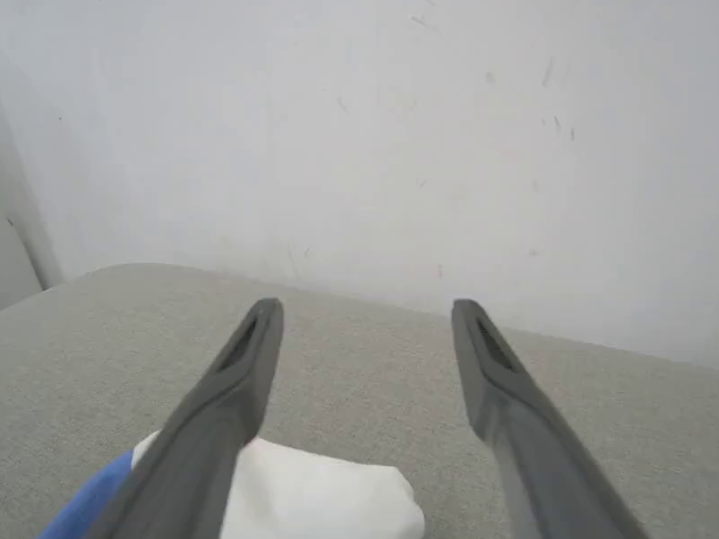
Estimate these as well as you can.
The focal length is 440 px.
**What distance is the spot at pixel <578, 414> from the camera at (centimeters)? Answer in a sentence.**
The camera sees the spot at pixel <578, 414> at a depth of 34.4 cm.

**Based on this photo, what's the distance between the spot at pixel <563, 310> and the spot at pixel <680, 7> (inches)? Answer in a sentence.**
The vector from the spot at pixel <563, 310> to the spot at pixel <680, 7> has a length of 14.2 in.

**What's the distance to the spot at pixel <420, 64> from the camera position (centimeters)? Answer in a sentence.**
The z-distance from the camera to the spot at pixel <420, 64> is 52.9 cm.

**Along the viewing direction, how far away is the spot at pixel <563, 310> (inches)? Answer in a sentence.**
The spot at pixel <563, 310> sits 22.9 in from the camera.

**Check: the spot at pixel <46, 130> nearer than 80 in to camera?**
yes

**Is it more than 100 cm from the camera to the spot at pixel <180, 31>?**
no

